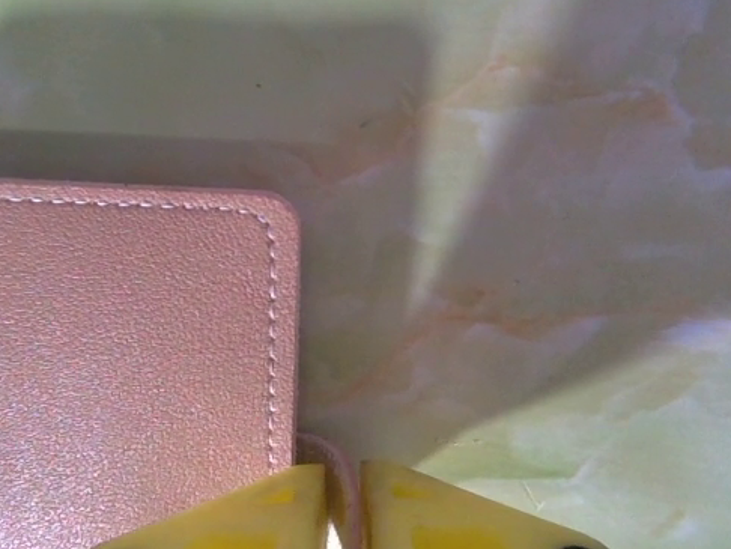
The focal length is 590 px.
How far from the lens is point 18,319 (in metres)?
0.083

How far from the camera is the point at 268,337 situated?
8.6 centimetres

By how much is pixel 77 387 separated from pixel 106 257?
0.021 meters

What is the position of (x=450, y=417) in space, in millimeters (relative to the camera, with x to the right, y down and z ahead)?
(14, 23, 97)

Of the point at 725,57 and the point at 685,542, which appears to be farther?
the point at 685,542

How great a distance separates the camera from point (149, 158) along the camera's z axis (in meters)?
0.084

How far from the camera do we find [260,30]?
79 mm

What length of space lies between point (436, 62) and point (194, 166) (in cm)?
3.8

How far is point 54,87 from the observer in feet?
0.267

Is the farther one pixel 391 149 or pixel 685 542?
pixel 685 542

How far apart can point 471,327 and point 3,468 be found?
7.7cm

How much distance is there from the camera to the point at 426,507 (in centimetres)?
7.5

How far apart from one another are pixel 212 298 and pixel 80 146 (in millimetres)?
30

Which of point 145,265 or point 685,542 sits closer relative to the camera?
point 145,265

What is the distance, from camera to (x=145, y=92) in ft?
0.267

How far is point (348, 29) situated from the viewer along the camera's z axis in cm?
7.9

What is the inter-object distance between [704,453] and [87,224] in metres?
0.103

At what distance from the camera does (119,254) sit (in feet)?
0.268

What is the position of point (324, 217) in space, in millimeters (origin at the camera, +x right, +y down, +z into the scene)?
(-6, -9, 87)

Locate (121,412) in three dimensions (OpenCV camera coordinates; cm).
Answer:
(-3.7, 2.1, 8.7)
